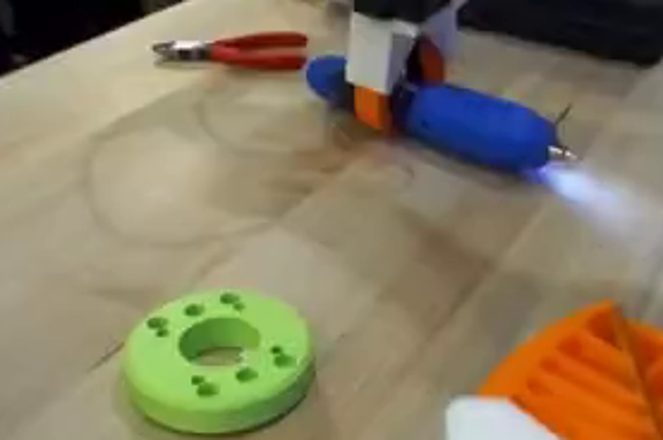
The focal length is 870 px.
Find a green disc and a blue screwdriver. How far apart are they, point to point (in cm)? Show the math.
Green disc: at (216, 350), depth ≈ 43.2 cm
Blue screwdriver: at (477, 125), depth ≈ 59.1 cm
Offset in the image plane ≈ 20.2 cm
Depth offset = 59.1 - 43.2 = 15.9 cm
Distance = √(offset in the image plane² + depth offset²) = √(20.2² + 15.9²) = 25.7 cm
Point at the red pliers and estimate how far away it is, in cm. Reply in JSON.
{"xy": [233, 51], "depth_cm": 74.8}
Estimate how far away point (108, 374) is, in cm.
42.2
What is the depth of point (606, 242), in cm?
53.8
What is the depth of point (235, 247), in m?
0.517
